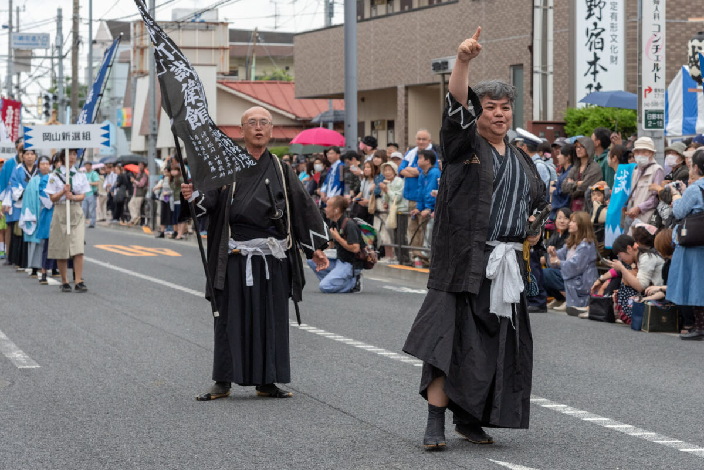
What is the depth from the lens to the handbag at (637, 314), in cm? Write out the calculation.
Opposite edges: (638, 302), (636, 330)
True size across the line of sight ≈ 30.3 cm
Size in pixels = sqrt((638 - 636)^2 + (330 - 302)^2) = 28 px
Focal length ≈ 1030 px
Distance from the camera = focal length * true size / size in pixels = 1030 * 30.3 / 28 = 1114.6 cm
